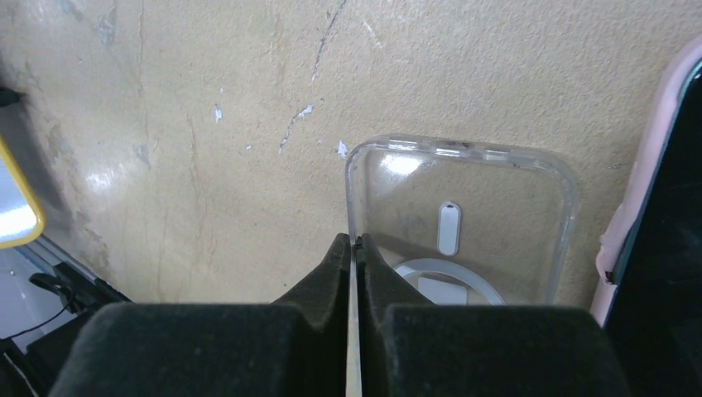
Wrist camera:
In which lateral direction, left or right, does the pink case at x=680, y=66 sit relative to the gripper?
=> Right.
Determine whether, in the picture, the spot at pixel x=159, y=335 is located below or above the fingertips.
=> Below.
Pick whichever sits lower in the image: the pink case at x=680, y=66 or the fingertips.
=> The fingertips.
